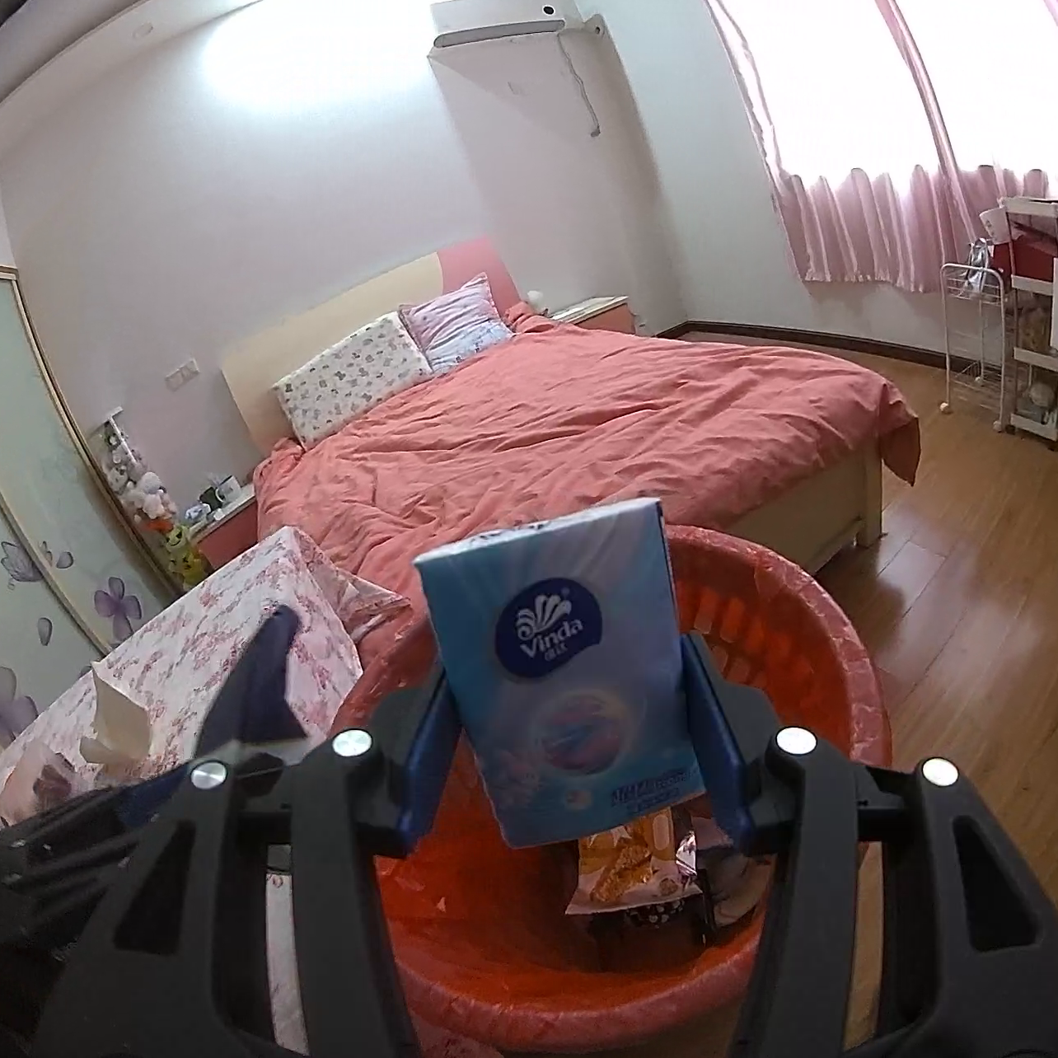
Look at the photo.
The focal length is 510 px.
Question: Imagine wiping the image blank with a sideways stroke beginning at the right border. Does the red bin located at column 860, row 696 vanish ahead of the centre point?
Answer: yes

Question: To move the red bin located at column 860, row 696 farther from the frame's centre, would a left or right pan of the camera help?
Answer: left

